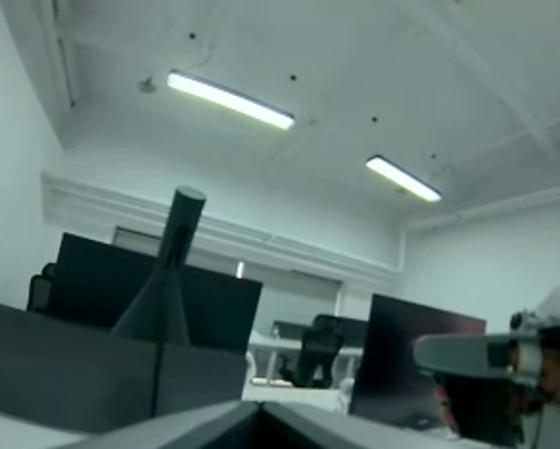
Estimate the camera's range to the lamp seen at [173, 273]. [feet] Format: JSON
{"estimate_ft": 1.3}
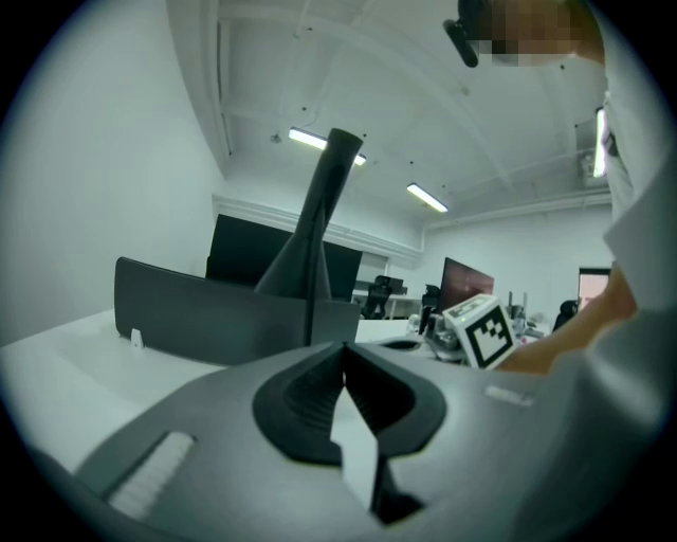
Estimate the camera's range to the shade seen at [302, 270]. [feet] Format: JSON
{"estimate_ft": 0.7}
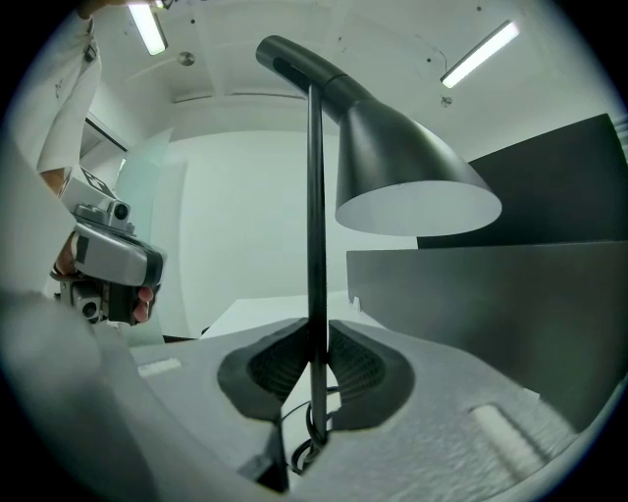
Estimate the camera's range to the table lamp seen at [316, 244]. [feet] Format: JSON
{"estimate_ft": 0.3}
